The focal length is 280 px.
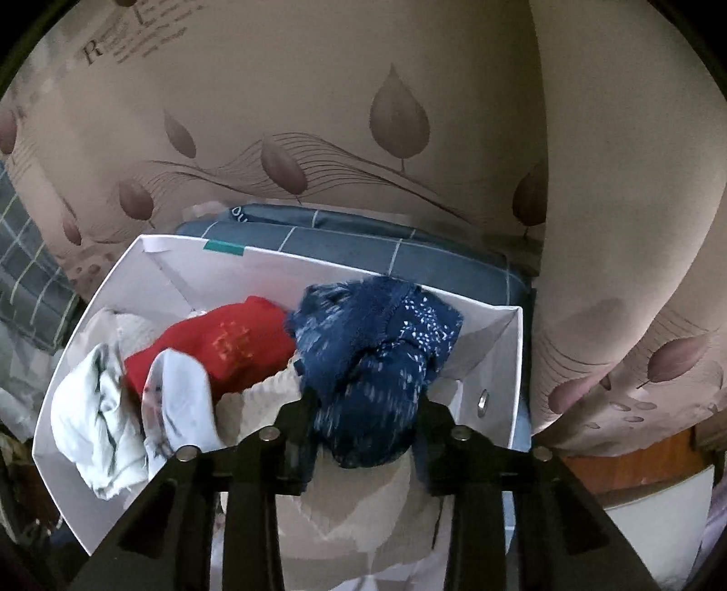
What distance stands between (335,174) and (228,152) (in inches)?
5.59

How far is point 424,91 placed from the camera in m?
0.155

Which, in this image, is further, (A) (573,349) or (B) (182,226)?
(B) (182,226)

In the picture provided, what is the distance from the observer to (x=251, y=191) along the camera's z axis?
332 mm

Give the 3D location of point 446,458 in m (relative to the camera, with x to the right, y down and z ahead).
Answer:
(0.023, 0.042, 0.068)

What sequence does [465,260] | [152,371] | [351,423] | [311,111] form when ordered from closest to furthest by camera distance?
1. [351,423]
2. [152,371]
3. [311,111]
4. [465,260]

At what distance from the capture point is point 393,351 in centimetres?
9.6

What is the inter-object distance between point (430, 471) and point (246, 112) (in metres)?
0.313

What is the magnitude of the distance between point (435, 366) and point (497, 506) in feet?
0.215

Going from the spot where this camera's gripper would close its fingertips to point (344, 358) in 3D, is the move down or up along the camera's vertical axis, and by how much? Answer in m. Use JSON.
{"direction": "up", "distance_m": 0.020}

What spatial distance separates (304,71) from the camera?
162 mm

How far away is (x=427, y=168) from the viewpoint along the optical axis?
221 mm

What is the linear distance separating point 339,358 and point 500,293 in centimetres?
22.6

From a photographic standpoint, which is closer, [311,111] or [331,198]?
[311,111]

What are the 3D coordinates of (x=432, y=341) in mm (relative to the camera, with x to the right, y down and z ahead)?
(27, 12, 107)

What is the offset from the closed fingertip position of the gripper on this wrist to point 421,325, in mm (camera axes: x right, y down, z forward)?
(22, -30, -21)

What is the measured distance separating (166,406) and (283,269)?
0.328 feet

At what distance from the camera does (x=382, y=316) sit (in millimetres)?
104

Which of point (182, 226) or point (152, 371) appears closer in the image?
point (152, 371)

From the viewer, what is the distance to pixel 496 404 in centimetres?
12.6

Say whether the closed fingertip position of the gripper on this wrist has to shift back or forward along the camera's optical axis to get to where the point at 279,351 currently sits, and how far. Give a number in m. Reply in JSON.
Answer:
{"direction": "forward", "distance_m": 0.040}

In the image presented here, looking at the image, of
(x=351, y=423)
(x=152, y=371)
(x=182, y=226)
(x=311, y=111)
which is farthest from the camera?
(x=182, y=226)

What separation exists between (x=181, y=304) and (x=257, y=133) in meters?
0.192

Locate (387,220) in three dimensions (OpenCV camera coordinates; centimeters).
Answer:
(2.7, -9.7, 29.7)

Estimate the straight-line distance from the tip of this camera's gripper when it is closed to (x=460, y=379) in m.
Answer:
0.113

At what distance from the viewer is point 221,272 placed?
0.181m

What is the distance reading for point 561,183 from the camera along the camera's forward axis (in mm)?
87
